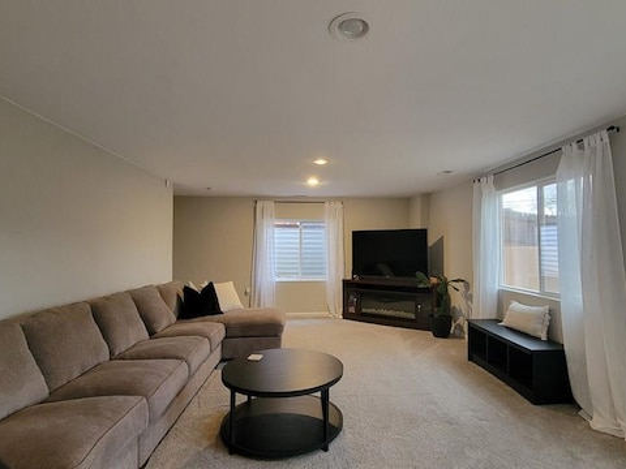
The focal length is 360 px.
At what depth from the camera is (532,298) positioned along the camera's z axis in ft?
12.0

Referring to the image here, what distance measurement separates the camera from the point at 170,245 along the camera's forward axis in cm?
540

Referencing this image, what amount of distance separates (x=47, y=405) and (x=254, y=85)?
206 cm

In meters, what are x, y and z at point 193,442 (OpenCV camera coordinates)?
(-0.80, 1.41, 2.50)

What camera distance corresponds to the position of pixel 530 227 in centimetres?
379

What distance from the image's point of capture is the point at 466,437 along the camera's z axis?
8.11 feet

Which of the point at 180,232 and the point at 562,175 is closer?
the point at 562,175

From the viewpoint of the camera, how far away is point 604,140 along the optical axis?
2.60 meters

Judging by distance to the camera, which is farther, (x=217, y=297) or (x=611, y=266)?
(x=217, y=297)

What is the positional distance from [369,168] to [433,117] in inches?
67.8

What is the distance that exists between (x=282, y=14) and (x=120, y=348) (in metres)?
2.74

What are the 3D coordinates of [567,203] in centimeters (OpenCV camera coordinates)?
(215, -26, 294)

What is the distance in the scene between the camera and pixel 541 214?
141 inches

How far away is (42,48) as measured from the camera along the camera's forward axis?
180cm

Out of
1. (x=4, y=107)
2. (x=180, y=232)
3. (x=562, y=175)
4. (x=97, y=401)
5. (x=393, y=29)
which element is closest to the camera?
(x=393, y=29)

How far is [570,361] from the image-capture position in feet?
9.47

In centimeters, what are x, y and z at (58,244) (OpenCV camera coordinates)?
(-199, 8, 297)

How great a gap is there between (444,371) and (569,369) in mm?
1192

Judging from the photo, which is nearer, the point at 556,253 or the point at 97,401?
the point at 97,401

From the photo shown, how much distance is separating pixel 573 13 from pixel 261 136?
223cm

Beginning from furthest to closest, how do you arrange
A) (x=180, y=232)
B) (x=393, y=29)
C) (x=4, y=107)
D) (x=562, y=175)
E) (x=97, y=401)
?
(x=180, y=232) > (x=562, y=175) > (x=4, y=107) > (x=97, y=401) > (x=393, y=29)

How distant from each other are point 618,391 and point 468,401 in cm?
106

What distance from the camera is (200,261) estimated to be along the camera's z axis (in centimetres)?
686
